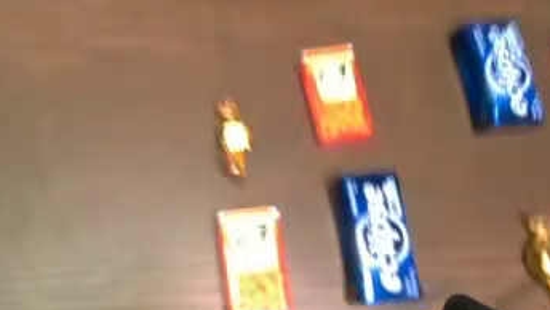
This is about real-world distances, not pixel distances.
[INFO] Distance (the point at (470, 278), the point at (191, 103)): 8 in
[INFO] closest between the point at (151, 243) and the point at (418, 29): The point at (151, 243)
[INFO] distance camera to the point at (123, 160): 13 in
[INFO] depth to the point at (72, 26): 14 in
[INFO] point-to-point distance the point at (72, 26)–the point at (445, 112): 11 in
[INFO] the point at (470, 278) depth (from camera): 14 in
